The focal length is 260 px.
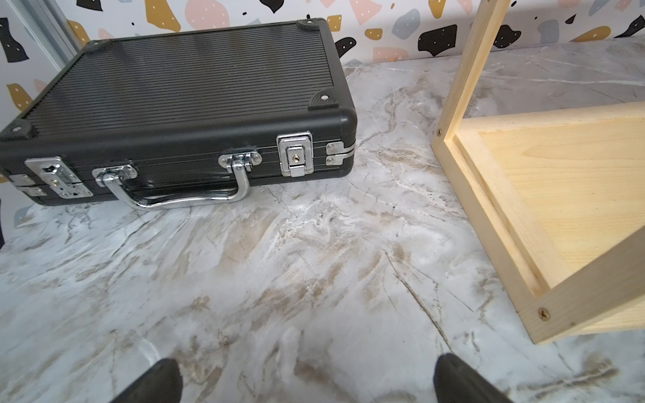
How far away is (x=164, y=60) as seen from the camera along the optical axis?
280 mm

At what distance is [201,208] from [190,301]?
82mm

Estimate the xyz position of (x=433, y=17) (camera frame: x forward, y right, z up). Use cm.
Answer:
(40.7, 15.7, 24.6)

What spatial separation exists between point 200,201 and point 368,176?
0.155 metres

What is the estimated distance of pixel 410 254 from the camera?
7.92 inches

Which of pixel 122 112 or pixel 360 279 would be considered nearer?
pixel 360 279

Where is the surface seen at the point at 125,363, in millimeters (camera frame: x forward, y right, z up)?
(155, -125, -96)

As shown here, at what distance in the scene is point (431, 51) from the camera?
17.29 inches

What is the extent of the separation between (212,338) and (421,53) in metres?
0.463

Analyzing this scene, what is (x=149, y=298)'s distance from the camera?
0.181 m

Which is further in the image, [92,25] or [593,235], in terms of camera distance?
[92,25]

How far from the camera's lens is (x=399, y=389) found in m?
0.147

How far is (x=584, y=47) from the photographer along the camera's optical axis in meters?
0.400

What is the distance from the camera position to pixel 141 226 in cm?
22.1

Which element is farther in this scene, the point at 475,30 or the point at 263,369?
the point at 475,30

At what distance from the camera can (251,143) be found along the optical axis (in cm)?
20.8

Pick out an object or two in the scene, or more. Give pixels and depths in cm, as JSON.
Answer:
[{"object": "black hard case", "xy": [179, 107], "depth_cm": 22.2}]

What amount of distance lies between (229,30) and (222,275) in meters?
0.278
